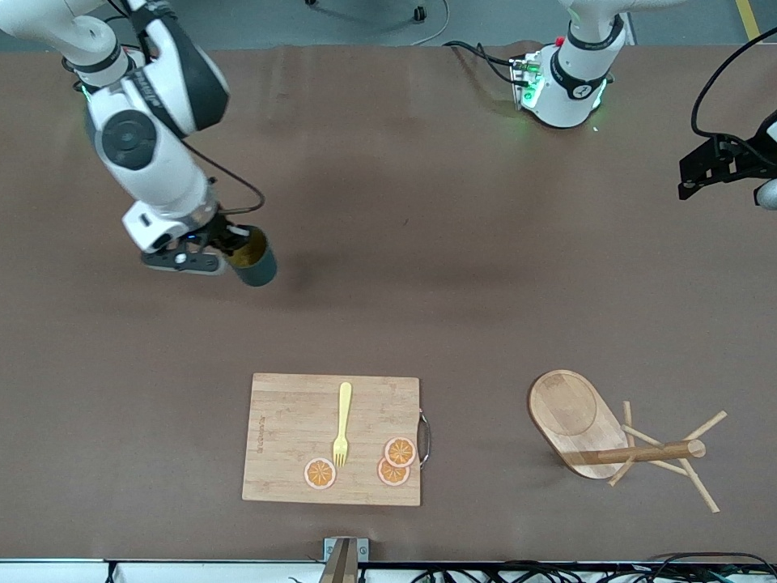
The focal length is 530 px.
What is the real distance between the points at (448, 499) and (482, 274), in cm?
46.0
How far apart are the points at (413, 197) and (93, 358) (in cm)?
77.0
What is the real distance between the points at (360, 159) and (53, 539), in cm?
99.0
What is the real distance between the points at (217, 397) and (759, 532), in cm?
102.8
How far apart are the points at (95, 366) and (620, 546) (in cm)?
106.0
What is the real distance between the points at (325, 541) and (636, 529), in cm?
56.3
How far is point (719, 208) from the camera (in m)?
1.20
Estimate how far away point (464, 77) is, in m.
1.34
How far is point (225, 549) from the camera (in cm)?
96.7
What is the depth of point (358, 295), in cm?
113.9
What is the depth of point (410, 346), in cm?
109.7
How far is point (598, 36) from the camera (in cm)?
102.8
